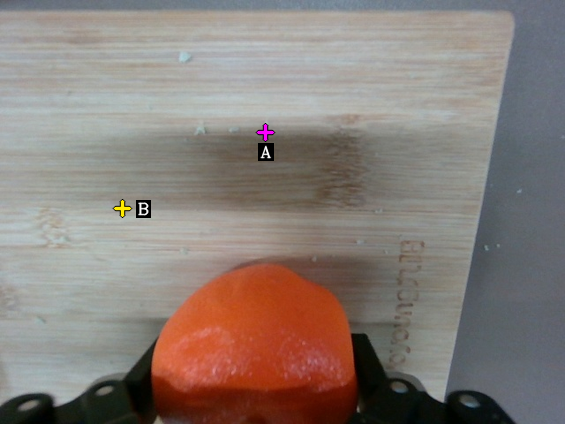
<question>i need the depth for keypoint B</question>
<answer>14.1 centimetres</answer>
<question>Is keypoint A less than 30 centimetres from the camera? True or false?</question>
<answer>True</answer>
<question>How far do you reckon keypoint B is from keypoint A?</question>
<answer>6.7 centimetres</answer>
